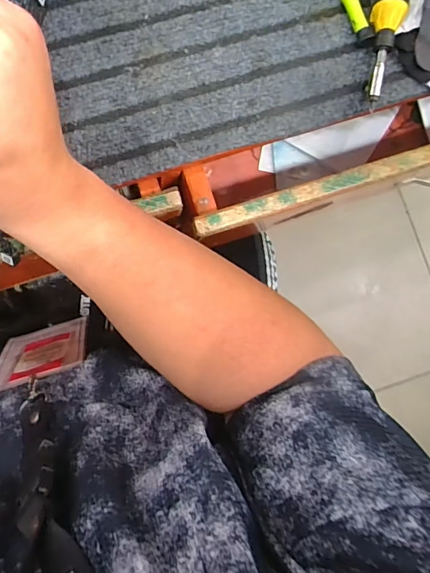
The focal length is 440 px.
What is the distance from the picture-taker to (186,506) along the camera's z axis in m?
0.26

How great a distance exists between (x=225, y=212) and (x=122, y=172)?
0.09 m

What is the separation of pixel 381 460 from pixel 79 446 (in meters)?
0.20

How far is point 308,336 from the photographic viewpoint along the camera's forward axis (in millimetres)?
325

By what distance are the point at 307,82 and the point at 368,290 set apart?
906 mm

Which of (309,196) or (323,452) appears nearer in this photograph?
(323,452)

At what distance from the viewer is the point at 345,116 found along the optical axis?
371 mm

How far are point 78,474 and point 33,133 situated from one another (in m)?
0.23

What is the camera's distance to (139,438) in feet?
1.11

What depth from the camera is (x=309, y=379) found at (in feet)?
1.05

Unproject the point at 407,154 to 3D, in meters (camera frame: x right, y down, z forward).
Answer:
(0.165, -0.116, 0.383)

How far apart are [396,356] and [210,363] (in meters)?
1.03

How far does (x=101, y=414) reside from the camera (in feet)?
1.14

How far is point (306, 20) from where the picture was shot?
368mm

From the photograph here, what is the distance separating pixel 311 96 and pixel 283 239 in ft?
3.28

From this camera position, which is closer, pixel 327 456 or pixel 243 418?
pixel 327 456

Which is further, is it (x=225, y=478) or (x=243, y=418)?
(x=243, y=418)

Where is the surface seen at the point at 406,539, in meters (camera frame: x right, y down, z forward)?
(0.094, 0.125, 0.243)

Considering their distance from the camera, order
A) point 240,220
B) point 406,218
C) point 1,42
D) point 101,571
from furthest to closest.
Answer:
point 406,218, point 240,220, point 101,571, point 1,42

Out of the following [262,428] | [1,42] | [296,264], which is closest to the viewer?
[1,42]

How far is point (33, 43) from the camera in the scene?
0.559 feet

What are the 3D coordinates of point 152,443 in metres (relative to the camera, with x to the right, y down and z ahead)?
(-0.047, 0.112, 0.328)

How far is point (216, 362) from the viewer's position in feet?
0.99
